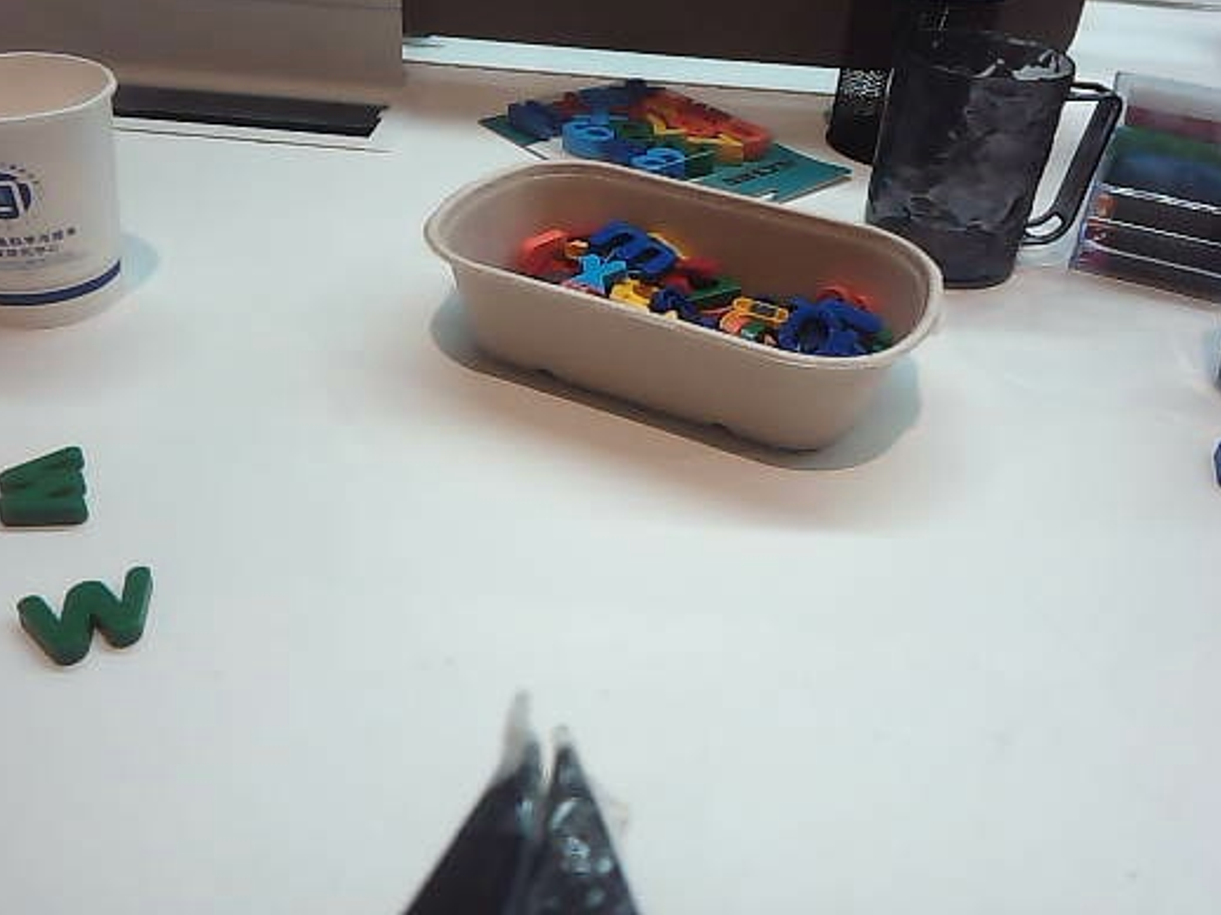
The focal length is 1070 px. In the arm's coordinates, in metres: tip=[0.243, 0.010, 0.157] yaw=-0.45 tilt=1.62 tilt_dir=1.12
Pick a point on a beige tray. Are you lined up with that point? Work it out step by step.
Beige tray: pixel (782, 398)
Going straight down, the gripper lands: below the image
Offset right in the image: about 0.056 m
Offset up in the image: about 0.233 m
Image right, in the arm's axes = (cos(yaw), sin(yaw)) = (cos(-0.45), sin(-0.45)) = (0.900, -0.435)
Image up, in the arm's axes = (-sin(yaw), cos(yaw)) = (0.435, 0.900)
Move = offset right * image right + offset up * image up = 0.056 * (0.900, -0.435) + 0.233 * (0.435, 0.900) = (0.152, 0.185) m
Target = tip + move = (0.243, 0.010) + (0.152, 0.185) = (0.395, 0.195) m
Distance to move = sqrt(0.152^2 + 0.185^2) = 0.239 m
Lined up (within 0.02 m)? 0.239 >= 0.02, so no
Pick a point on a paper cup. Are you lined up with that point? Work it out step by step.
Paper cup: pixel (8, 137)
Going straight down, the gripper lands: below the image
Offset right in the image: about -0.206 m
Offset up in the image: about 0.278 m
Image right, in the arm's axes = (cos(yaw), sin(yaw)) = (cos(-0.45), sin(-0.45)) = (0.900, -0.435)
Image up, in the arm's axes = (-sin(yaw), cos(yaw)) = (0.435, 0.900)
Move = offset right * image right + offset up * image up = -0.206 * (0.900, -0.435) + 0.278 * (0.435, 0.900) = (-0.064, 0.340) m
Target = tip + move = (0.243, 0.010) + (-0.064, 0.340) = (0.179, 0.350) m
Distance to move = sqrt((-0.064)^2 + 0.340^2) = 0.346 m
Lined up (within 0.02 m)? 0.346 >= 0.02, so no
